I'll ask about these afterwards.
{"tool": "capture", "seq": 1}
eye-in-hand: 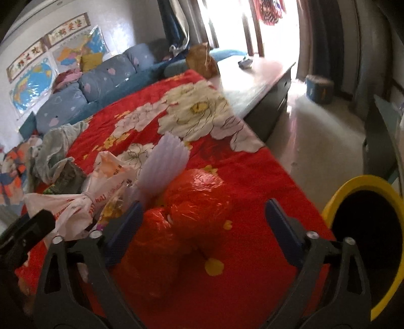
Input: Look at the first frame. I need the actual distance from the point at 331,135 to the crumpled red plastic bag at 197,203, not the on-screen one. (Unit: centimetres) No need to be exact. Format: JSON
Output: {"result_cm": 130}
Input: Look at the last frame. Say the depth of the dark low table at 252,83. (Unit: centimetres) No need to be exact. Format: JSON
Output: {"result_cm": 74}
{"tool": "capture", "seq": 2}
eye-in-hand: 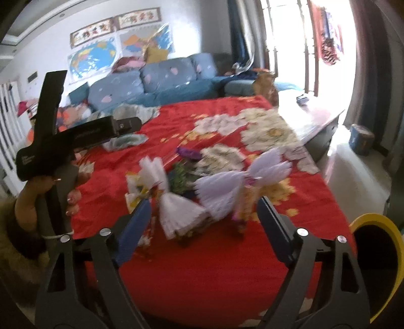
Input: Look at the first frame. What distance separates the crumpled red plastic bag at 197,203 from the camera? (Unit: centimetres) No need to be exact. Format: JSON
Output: {"result_cm": 12}
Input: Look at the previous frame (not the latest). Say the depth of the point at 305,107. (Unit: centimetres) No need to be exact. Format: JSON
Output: {"result_cm": 120}
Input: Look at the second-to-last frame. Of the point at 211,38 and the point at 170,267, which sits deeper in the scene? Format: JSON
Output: {"result": "point at 211,38"}
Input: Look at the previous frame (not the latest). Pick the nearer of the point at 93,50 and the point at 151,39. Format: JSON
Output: {"result": "point at 93,50"}
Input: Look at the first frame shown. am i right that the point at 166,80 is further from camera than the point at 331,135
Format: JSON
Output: {"result": false}
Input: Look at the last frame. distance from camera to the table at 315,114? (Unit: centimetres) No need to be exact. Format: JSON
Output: {"result_cm": 85}
